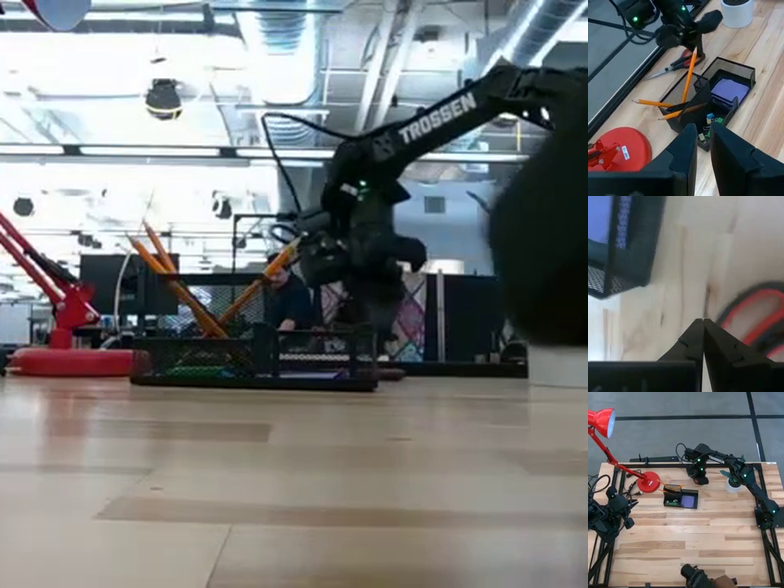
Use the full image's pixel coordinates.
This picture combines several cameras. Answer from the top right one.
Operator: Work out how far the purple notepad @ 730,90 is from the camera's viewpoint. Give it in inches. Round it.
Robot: Estimated at 19 inches.
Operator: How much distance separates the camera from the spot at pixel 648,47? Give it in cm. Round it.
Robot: About 210 centimetres.
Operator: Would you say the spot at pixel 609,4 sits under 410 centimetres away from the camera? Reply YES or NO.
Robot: YES.
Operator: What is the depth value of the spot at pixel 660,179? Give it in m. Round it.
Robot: 0.04 metres from the camera.
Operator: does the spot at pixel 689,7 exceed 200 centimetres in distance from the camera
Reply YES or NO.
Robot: NO.
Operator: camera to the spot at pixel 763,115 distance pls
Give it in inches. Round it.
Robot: Around 17 inches.
